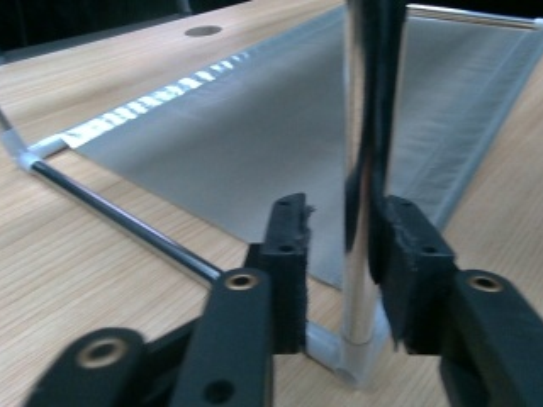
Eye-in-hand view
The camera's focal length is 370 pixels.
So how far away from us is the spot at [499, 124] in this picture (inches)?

It's about 10.0 inches away.

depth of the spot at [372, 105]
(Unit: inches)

About 2.4 inches from the camera.

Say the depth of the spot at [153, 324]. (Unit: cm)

16.0 centimetres.

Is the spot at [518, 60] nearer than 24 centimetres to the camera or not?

No

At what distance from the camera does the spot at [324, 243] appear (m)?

0.185 metres, roughly.

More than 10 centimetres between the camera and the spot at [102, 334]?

No

